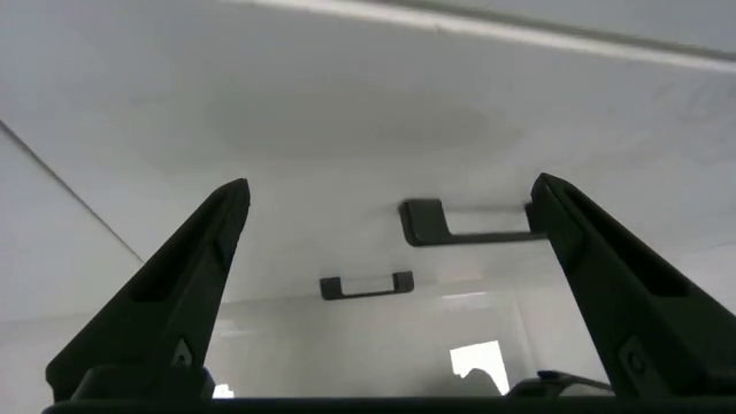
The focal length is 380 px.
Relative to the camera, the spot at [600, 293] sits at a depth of 9.3 centimetres.
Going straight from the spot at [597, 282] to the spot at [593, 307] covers 0.7 centimetres.
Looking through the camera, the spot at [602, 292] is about 9.3 centimetres away.
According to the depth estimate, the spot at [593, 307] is 9.6 centimetres from the camera.
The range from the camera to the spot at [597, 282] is 9.5 centimetres.
